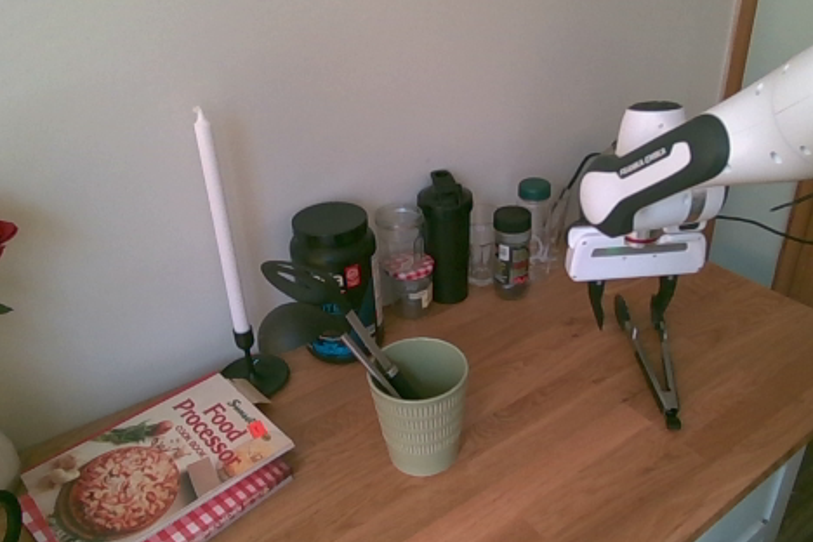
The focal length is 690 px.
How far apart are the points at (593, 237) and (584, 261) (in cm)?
3.9
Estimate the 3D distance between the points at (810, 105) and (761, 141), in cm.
6.6
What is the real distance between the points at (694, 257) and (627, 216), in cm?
25.6
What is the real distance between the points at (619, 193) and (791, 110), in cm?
22.8
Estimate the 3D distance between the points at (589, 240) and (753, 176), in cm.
33.9
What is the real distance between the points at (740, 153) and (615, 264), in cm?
37.2
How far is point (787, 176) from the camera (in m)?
0.617
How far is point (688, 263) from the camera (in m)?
0.988
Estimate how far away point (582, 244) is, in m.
0.960
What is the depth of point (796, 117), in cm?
55.8
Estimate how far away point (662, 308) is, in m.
1.035
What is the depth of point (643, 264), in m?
0.984
